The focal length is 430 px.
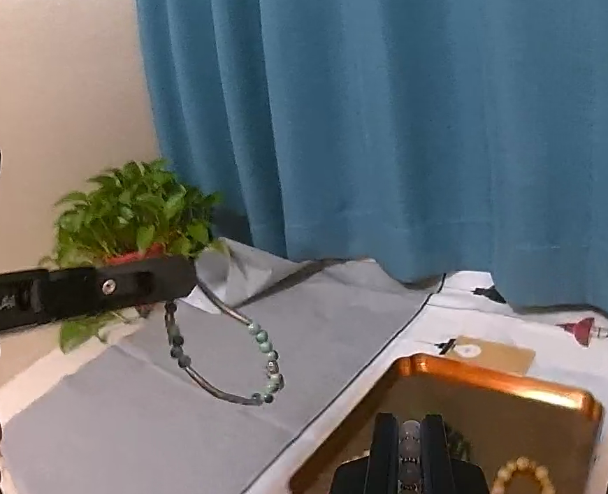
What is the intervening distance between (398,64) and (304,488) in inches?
21.62

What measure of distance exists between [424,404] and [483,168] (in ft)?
1.15

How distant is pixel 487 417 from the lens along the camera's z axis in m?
0.39

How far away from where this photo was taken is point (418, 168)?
0.62 metres

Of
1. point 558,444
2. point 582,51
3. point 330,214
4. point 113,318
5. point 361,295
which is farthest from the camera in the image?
point 113,318

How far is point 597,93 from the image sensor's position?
1.305 feet

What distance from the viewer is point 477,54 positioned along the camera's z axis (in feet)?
1.69

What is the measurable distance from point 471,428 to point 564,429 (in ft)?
0.32

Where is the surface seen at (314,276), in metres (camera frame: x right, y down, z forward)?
(0.020, 0.057, 0.842)

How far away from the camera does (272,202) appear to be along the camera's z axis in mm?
838

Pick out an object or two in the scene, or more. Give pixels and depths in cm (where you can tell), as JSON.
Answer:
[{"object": "gold tray", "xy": [572, 400], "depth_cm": 36.5}, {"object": "green bead bracelet", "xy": [236, 358]}]

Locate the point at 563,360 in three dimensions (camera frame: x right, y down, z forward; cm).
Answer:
(31.0, 13.2, 43.8)

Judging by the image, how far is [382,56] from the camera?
1.884 ft

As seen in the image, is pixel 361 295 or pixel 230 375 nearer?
pixel 230 375

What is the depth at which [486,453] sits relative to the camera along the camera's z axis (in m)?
0.34

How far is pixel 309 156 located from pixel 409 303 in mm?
309

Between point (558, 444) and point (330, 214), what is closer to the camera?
point (558, 444)

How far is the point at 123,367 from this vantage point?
68.0 cm
